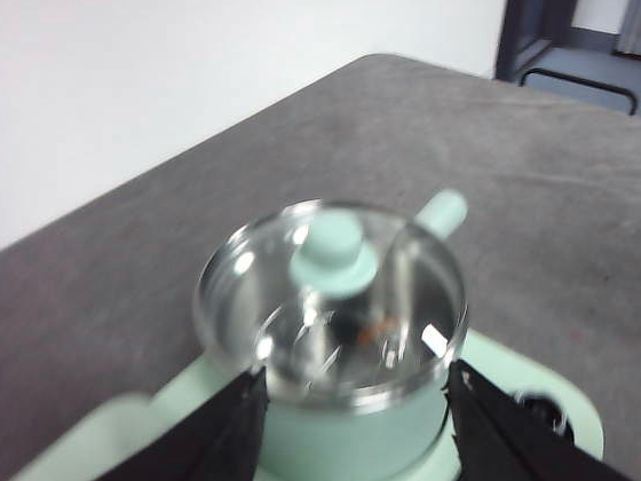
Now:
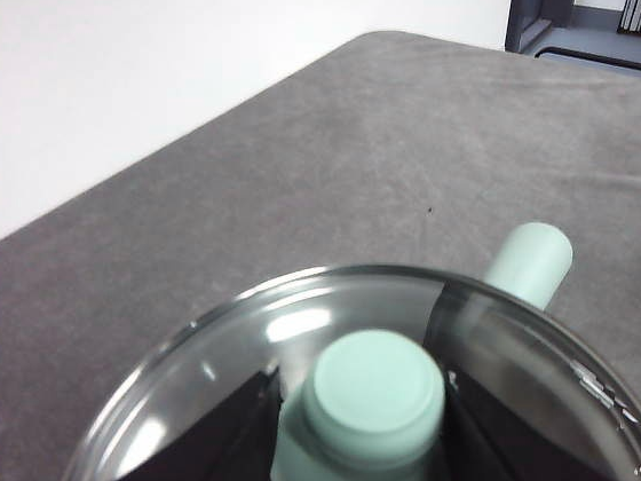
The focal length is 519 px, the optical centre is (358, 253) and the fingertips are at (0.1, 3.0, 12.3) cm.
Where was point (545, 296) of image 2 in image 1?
[446, 231]
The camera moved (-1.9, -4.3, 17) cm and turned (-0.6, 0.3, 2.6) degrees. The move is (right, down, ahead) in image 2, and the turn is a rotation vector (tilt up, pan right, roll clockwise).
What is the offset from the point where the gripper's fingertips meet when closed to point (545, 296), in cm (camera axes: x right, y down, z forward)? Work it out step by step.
Same point in image 1: (446, 231)
Lens distortion: small
Corrected for the turn = (446, 231) rotated by (0.6, -0.3, -2.6) degrees = (442, 222)
Shift in x = 442 - 545 = -103 px
Pixels from centre = 442 - 358 = 84 px
Depth = (focal length * move right - pixels from centre * move ahead) / shift = (519 * (-1.9) - 84 * 17) / (-103) = (-986.1 - 1428) / (-103) = -2414.1 / (-103) = 23.4 cm
Right of the camera = (x - centre x) * depth / focal length = (545 - 358) * 23.4 / 519 = 8.4 cm
Down from the camera = (y - centre y) * depth / focal length = (296 - 253) * 23.4 / 519 = 1.9 cm
From the fingertips = (right, down, depth) - fingertips = (8.4, 1.9, 23.4) - (0.1, 3.0, 12.3) = (8.3, -1.1, 11.1) cm
Between the fingers? no
